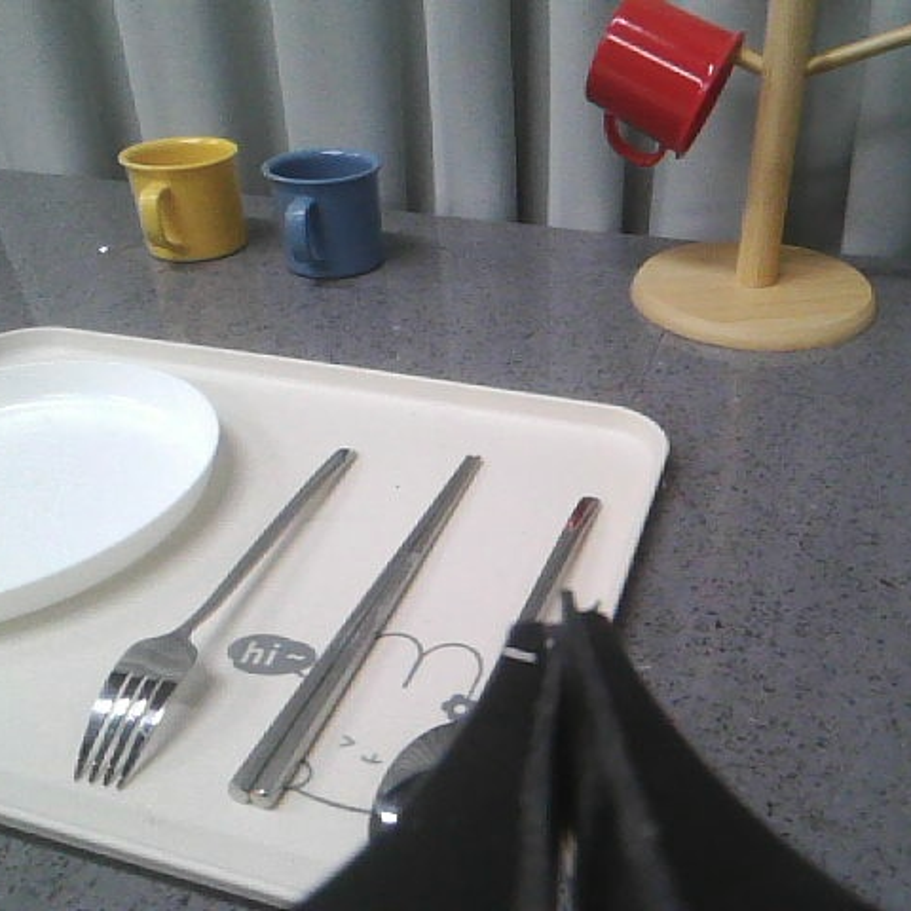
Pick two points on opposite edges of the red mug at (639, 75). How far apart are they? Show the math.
True size: about 7.0 cm
Opposite edges: (594, 55), (710, 108)
Apparent size = sqrt((710 - 594)^2 + (108 - 55)^2) = 128 px
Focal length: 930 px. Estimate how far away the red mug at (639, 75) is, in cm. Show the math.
Distance from the camera = focal length * true size / apparent size = 930 * 7.0 / 128 = 50.9 cm
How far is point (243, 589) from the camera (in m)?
0.351
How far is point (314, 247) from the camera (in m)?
0.595
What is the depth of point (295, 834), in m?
0.267
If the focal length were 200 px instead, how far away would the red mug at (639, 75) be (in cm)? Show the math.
Distance from the camera = focal length * true size / apparent size = 200 * 7.0 / 128 = 10.9 cm
